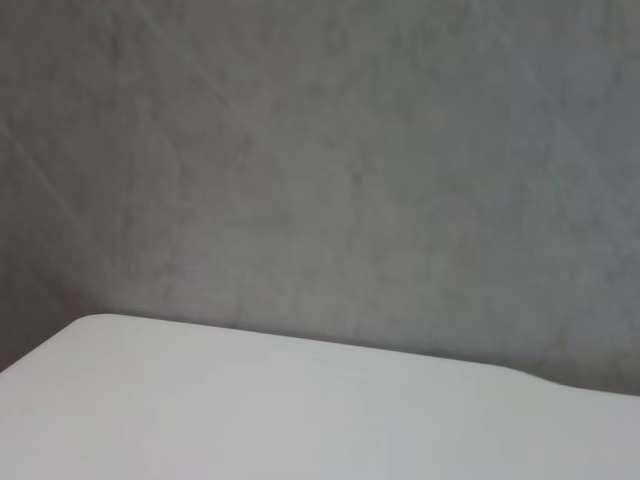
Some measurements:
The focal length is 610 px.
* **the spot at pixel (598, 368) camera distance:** 55 cm
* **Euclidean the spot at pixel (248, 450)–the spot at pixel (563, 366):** 31 cm
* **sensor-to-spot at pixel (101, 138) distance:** 55 cm
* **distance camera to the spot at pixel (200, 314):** 58 cm
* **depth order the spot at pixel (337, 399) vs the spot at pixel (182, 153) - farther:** The spot at pixel (182, 153)
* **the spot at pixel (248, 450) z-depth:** 40 cm
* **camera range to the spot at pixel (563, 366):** 55 cm
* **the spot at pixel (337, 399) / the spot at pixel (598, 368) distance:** 25 cm
